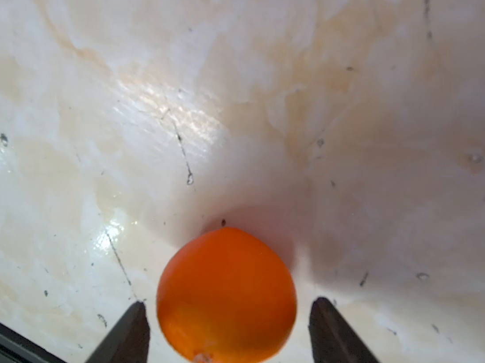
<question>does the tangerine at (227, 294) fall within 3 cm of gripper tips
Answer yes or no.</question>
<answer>yes</answer>
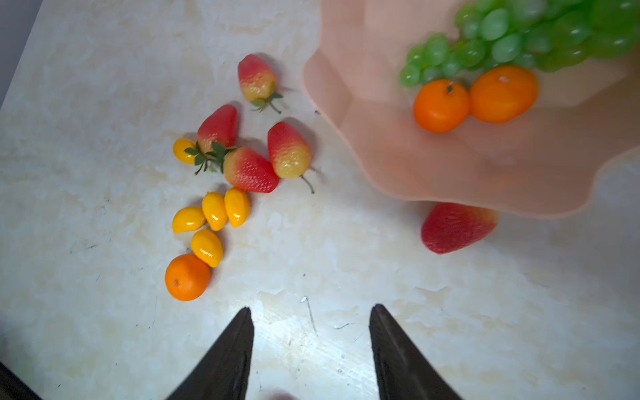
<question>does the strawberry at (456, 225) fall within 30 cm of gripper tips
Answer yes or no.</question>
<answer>yes</answer>
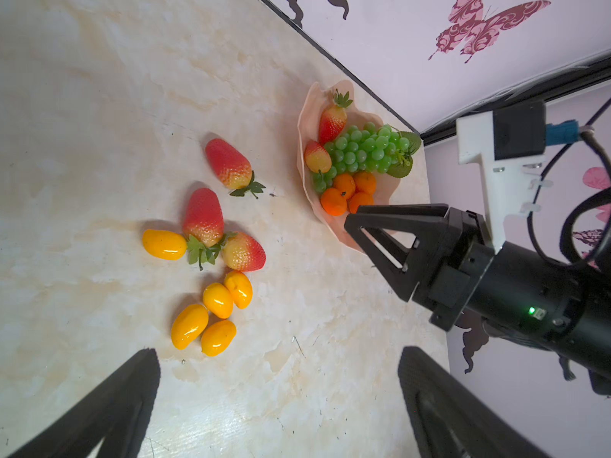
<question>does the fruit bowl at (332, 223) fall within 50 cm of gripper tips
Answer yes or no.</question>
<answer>yes</answer>
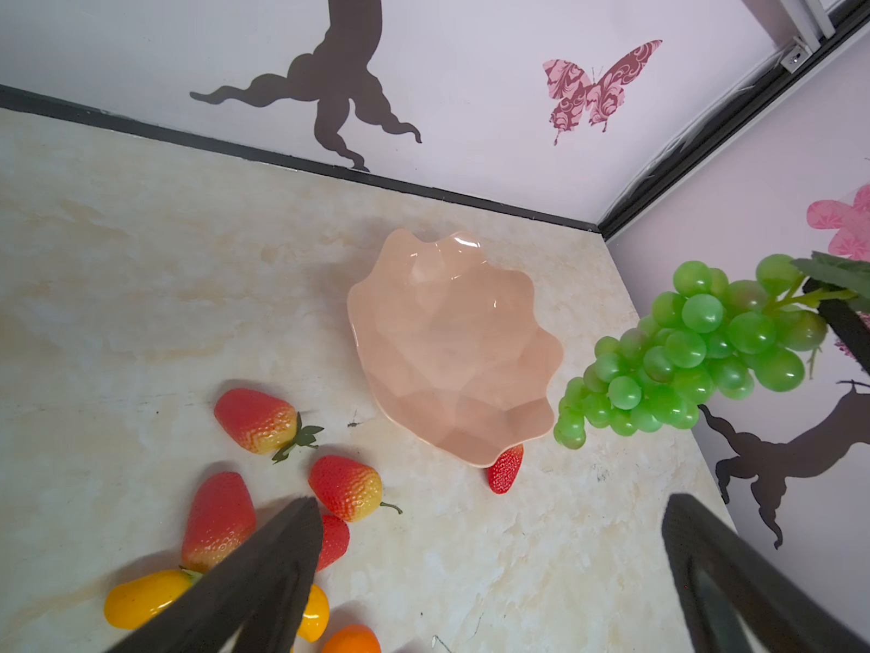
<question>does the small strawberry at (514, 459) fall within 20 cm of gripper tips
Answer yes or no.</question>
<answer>no</answer>
